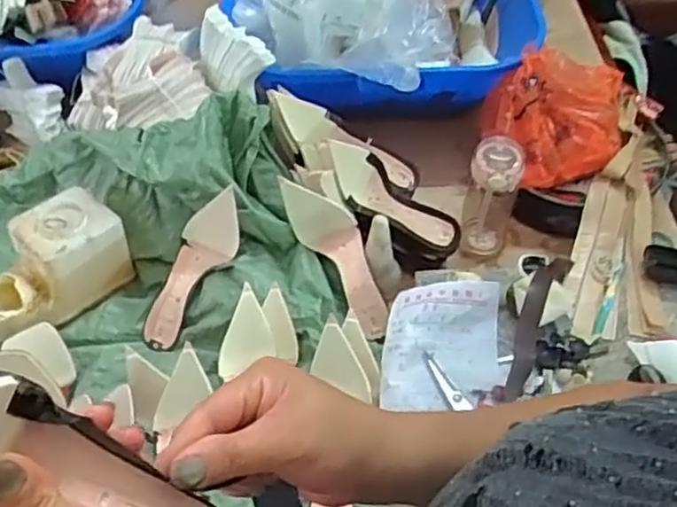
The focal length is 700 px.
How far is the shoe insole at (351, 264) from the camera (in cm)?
93.6
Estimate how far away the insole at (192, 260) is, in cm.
92.7
